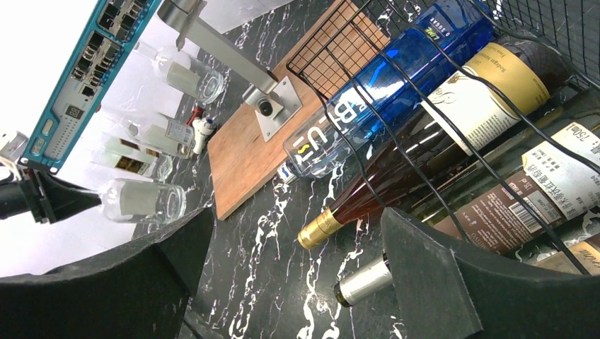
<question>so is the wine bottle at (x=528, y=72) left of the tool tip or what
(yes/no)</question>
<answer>no</answer>
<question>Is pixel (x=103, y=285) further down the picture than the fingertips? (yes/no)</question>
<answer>yes</answer>
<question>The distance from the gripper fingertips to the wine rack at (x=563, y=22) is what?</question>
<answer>14.2 inches</answer>
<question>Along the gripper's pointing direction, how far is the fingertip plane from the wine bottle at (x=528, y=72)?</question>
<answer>5.6 inches</answer>
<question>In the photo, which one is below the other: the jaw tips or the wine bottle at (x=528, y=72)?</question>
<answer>the jaw tips</answer>
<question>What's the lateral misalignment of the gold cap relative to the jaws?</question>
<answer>1.2 inches right</answer>
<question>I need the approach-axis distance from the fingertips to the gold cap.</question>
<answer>4.4 inches</answer>
